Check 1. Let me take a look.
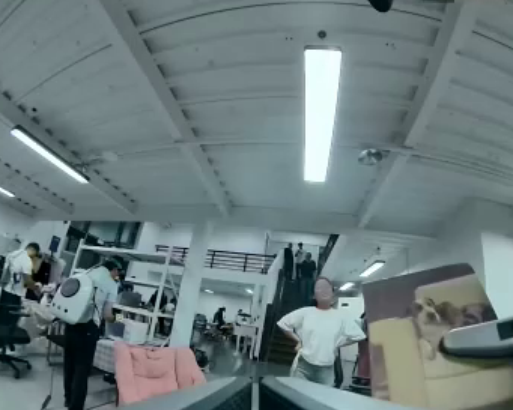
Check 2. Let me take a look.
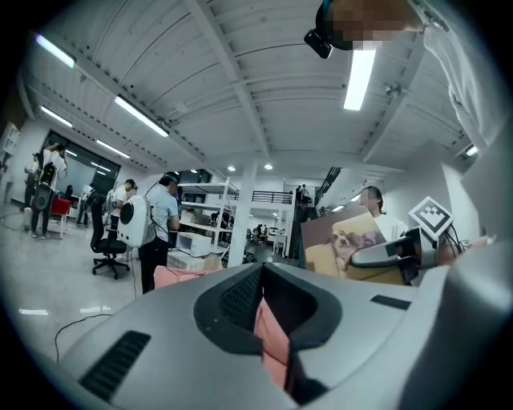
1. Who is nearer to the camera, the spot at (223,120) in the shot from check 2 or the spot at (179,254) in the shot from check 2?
The spot at (179,254) in the shot from check 2
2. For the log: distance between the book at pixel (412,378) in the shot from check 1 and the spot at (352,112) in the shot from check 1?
2.05 m
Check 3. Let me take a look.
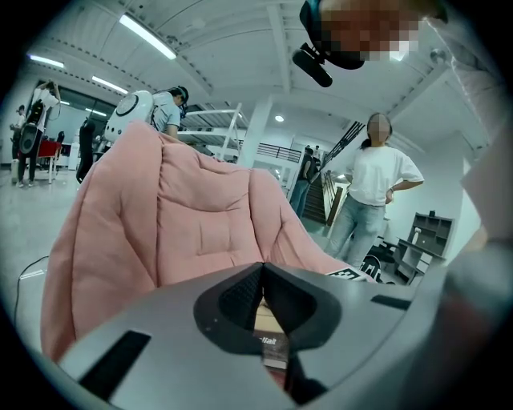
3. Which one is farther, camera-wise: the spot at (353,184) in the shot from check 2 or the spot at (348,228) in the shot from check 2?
The spot at (353,184) in the shot from check 2
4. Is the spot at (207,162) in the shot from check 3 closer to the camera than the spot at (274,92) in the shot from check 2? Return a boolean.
True
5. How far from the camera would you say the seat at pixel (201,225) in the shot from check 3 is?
0.34 m
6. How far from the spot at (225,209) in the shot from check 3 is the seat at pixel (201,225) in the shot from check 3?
0.11 m
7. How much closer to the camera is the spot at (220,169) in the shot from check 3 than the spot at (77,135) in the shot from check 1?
1.97 m
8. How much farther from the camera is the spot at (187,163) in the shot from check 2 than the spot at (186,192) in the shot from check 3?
3.07 m
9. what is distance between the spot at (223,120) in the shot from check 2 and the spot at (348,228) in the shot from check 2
2.38 m
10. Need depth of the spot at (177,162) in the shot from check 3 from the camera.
0.29 m
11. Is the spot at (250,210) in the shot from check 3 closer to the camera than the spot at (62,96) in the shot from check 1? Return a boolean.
True
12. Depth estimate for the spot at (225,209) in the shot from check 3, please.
0.43 m
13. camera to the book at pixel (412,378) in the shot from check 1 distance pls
0.18 m
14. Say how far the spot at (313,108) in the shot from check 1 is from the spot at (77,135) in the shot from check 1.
2.66 m
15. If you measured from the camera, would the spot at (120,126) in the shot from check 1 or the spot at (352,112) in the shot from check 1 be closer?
The spot at (352,112) in the shot from check 1
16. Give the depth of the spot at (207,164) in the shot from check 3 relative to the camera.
0.37 m
